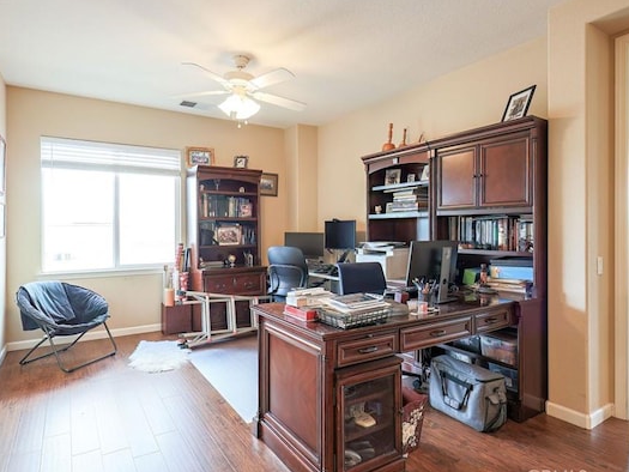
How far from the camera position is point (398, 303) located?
7.77 ft

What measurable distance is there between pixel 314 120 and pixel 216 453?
4.27m

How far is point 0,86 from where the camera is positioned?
3603mm

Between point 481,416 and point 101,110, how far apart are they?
480cm

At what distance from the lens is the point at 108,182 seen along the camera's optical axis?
4528mm

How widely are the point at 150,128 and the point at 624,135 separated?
4654mm

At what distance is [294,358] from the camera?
6.81 feet

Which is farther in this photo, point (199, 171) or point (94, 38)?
point (199, 171)

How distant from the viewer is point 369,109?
15.6 ft

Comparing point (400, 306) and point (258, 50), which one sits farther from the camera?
point (258, 50)

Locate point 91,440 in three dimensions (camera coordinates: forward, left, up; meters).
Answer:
(2.34, 1.38, -1.26)

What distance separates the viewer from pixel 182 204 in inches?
196

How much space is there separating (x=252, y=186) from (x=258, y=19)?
8.98 ft

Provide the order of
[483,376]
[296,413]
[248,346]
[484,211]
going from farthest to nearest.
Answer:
[248,346]
[484,211]
[483,376]
[296,413]

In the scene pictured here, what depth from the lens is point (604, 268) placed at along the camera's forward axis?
2.70 metres

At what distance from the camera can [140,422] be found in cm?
256

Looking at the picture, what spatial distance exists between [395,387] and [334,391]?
0.39m

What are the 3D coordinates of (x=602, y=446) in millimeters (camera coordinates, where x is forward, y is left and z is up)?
(2388, -1700, -1245)

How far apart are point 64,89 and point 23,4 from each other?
5.70 feet

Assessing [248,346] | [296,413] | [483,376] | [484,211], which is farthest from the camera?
[248,346]

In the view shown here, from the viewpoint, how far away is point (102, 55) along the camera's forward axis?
10.6 feet

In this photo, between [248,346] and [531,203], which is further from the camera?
[248,346]

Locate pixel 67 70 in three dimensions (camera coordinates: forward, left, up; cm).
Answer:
(353, 233, 157)
